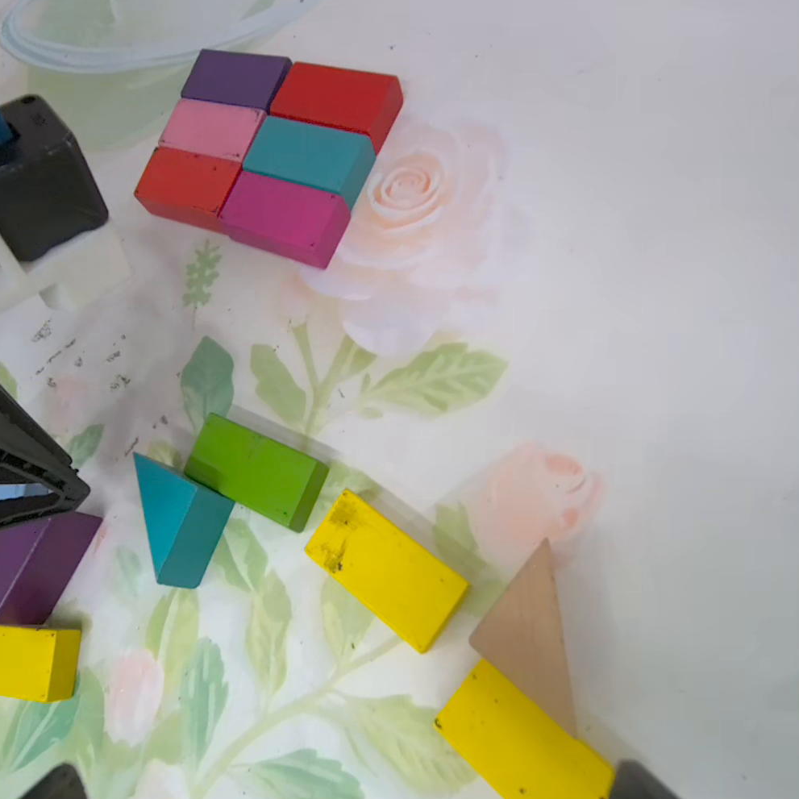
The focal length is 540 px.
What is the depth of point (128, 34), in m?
0.345
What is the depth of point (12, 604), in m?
0.257
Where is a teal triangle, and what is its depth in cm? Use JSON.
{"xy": [167, 490], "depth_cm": 22.6}
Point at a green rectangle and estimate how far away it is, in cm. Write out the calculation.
Location: (242, 464)
Opposite edges: (240, 504), (272, 439)
Apparent size = sqrt((272 - 240)**2 + (504 - 439)**2) = 72 px
Real size ~ 2.9 cm
Distance = focal length * real size / apparent size = 540 * 2.9 / 72 = 21.8 cm
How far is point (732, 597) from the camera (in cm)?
17.9
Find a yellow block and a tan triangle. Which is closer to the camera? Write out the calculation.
Yellow block: at (360, 547), depth ~ 20.9 cm
Tan triangle: at (516, 638), depth ~ 17.1 cm
Comparison: 17.1 < 20.9
Answer: tan triangle
